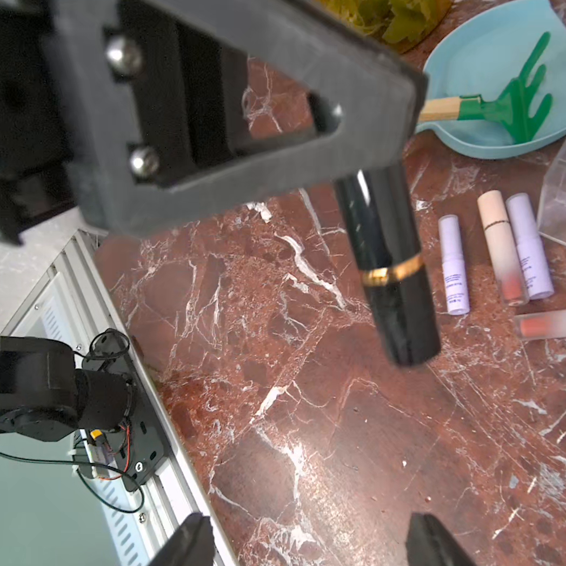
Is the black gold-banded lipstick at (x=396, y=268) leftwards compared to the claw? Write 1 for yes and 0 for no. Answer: 0
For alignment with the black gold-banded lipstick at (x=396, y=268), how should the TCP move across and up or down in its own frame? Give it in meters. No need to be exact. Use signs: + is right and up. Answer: 0.02, 0.05
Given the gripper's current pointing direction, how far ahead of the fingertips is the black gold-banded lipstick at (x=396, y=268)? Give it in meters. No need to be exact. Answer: 0.04
